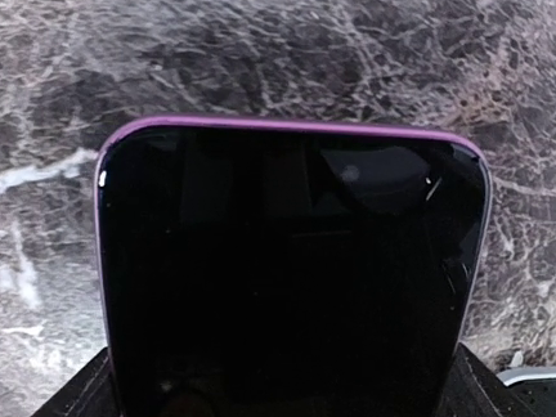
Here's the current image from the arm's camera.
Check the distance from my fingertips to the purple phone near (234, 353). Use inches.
0.6

